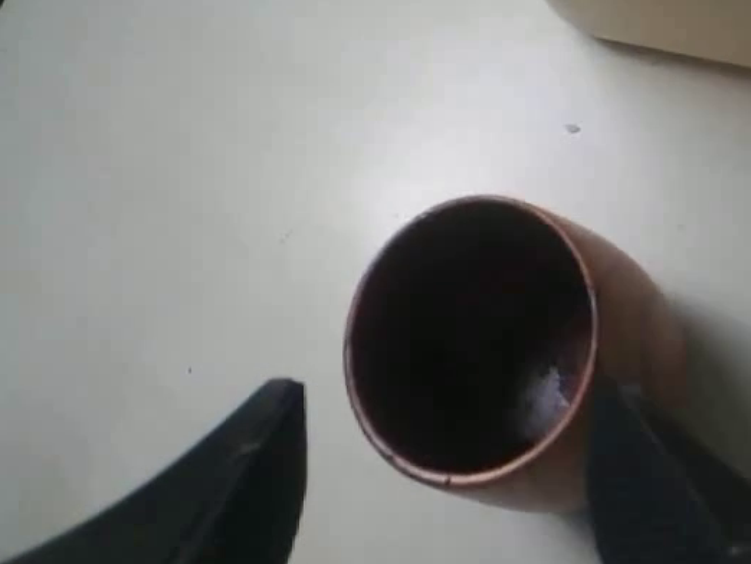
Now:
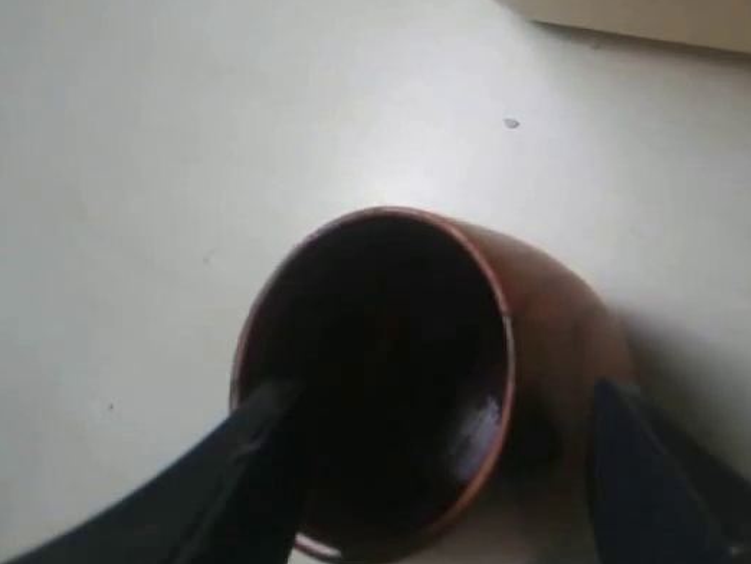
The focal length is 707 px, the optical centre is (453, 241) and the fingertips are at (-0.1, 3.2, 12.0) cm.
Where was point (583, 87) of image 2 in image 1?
[638, 98]
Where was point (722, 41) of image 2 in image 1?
out of view
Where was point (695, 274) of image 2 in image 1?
[736, 267]
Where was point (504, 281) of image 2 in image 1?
[588, 260]
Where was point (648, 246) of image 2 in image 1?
[695, 242]
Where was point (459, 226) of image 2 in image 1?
[549, 214]
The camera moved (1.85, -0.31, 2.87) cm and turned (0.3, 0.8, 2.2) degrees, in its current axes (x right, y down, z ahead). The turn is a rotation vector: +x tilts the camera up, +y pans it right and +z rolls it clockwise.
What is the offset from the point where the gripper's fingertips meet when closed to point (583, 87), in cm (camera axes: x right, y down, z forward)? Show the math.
Same point in image 1: (638, 98)
Lens distortion: small
Without the rotation = (638, 98) rotated by (-0.3, -0.8, -2.2) degrees = (622, 96)
Disparity in x = 622 − 583 = 39 px
Pixels from centre = 622 − 453 = 169 px
Depth = (focal length × move right − pixels from centre × move ahead) / disparity = (707 × 1.85 − 169 × 2.87) / 39 = (1307.95 − 485.03) / 39 = 822.92 / 39 = 21.1 cm
Right of the camera = (x − centre x) × depth / focal length = (583 − 453) × 21.1 / 707 = 3.9 cm
Down from the camera = (y − centre y) × depth / focal length = (87 − 241) × 21.1 / 707 = -4.6 cm
Offset = (right, down, depth) − fingertips = (3.9, -4.6, 21.1) − (-0.1, 3.2, 12.0) = (4.0, -7.8, 9.1) cm
Would the fingertips close on that exact spot? no
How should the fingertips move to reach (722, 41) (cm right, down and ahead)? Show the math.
Same point in image 1: out of view, so can't triangulate
Depth by eye ≈ 18.7 cm
Right of the camera = (x − centre x) × depth / focal length = (722 − 453) × 18.7 / 707 = 7.1 cm
Down from the camera = (y − centre y) × depth / focal length = (41 − 241) × 18.7 / 707 = -5.3 cm
Offset = (right, down, depth) − fingertips = (7.1, -5.3, 18.7) − (-0.1, 3.2, 12.0) = (7.2, -8.5, 6.7) cm
Would the fingertips close on that exact spot? no
